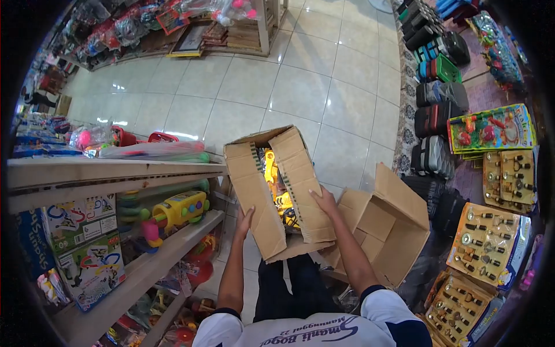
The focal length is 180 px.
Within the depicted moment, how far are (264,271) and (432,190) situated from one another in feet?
3.40

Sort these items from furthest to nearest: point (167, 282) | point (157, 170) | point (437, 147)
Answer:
point (437, 147)
point (167, 282)
point (157, 170)

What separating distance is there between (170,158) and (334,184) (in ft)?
3.41

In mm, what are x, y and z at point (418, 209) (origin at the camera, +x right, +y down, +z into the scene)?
(687, 154, 675)

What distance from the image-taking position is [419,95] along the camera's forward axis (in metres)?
1.06

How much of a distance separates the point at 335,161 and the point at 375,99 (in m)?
0.66

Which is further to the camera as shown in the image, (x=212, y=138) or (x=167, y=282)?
(x=212, y=138)

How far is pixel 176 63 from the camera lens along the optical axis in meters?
1.16

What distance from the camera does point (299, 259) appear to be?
78.3cm

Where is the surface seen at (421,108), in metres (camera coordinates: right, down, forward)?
(1.145, -0.564, 1.013)

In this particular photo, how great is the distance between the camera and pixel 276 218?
2.266 ft

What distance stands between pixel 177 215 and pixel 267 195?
1.219 feet

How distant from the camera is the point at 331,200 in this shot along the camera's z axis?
61.7cm

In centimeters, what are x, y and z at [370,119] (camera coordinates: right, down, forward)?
(71.9, -46.4, 121.6)

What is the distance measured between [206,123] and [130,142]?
675 mm

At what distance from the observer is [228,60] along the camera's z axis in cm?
116.7

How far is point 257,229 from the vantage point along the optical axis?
62.9cm

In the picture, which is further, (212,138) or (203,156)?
(212,138)

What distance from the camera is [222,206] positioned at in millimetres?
1150

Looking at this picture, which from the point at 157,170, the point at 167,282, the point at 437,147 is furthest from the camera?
the point at 437,147

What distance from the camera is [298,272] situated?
2.454 ft

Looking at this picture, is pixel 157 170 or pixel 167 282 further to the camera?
pixel 167 282

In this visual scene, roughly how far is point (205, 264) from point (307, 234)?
0.56 m
